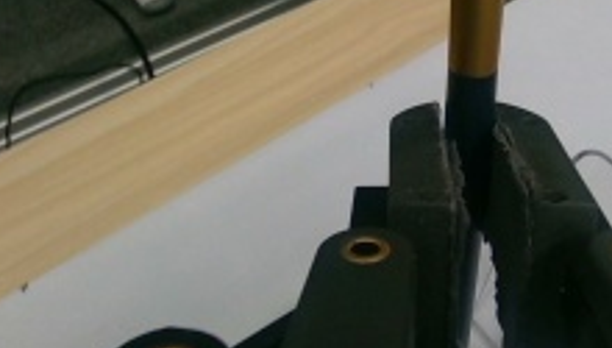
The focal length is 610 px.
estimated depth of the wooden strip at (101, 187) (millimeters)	356
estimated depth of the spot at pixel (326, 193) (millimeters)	320
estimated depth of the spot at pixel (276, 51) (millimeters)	403
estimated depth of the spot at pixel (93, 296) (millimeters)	300
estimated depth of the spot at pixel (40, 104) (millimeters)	1252
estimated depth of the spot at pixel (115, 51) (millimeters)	1310
